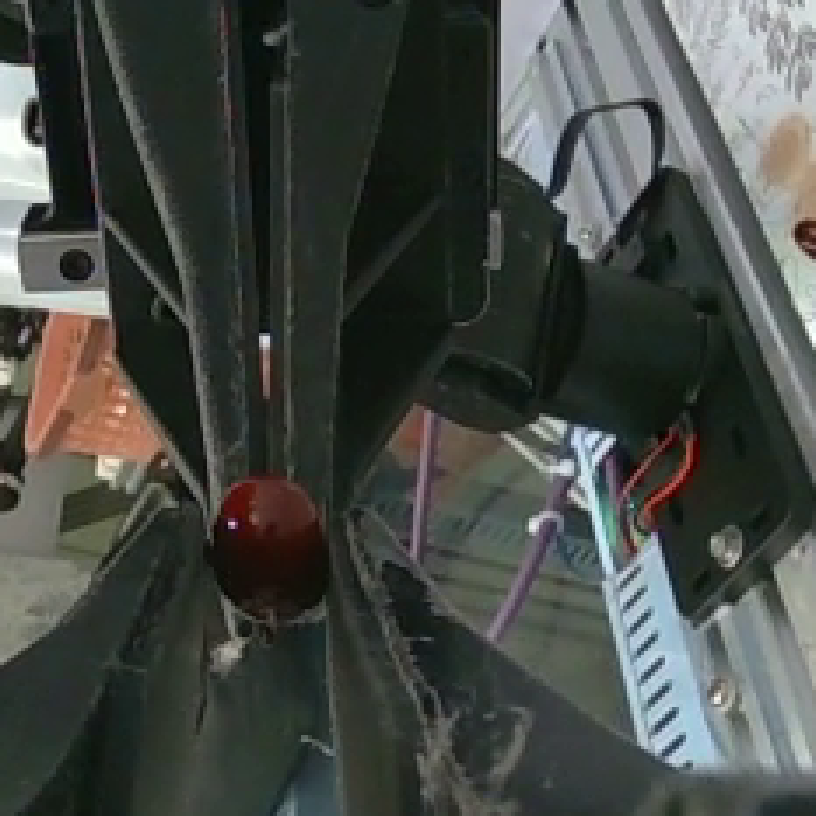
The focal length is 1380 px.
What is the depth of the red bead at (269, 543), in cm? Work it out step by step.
Real size: about 1.5 cm
Endpoints: (269, 478), (269, 621)
Size in pixels = 621 - 478 = 143 px
Distance = focal length * real size / size in pixels = 1380 * 1.5 / 143 = 14.5 cm
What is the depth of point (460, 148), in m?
0.208
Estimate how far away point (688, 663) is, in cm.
49.2
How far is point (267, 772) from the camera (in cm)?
82.0
